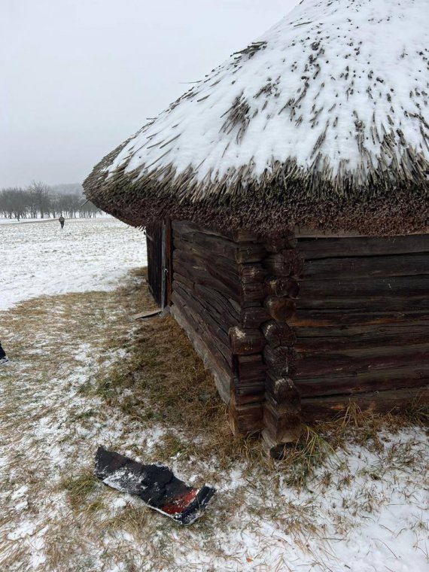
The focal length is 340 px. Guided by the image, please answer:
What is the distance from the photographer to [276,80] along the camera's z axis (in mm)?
2889

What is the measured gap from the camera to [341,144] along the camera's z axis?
2.38 meters

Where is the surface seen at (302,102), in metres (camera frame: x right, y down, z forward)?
(0.69, -1.44, 2.69)

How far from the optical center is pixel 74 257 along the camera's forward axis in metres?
14.2

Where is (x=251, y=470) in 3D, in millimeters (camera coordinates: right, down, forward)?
(300, 1521, 2820)

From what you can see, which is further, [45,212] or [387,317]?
[45,212]

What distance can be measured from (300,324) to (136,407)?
2059mm

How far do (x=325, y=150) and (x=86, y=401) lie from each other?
138 inches

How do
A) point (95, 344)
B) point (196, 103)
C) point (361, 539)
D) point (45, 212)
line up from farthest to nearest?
point (45, 212), point (95, 344), point (196, 103), point (361, 539)

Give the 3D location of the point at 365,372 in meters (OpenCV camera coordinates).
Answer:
(1.37, 0.78, 3.11)

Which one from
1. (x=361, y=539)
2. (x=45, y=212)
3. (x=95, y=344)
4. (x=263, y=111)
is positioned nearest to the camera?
(x=361, y=539)

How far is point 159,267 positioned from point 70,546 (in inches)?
202

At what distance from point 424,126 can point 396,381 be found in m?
2.15

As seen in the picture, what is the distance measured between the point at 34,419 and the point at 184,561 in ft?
7.38

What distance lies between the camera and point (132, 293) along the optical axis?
8.49 metres

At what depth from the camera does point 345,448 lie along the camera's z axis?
2857mm

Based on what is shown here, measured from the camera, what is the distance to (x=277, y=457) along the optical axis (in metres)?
2.88

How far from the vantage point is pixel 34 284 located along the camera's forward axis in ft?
31.0

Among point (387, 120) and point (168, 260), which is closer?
point (387, 120)

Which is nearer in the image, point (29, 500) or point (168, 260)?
point (29, 500)

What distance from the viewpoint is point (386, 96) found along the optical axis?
8.48 feet

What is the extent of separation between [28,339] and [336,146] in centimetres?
546

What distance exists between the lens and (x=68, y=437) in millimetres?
3330
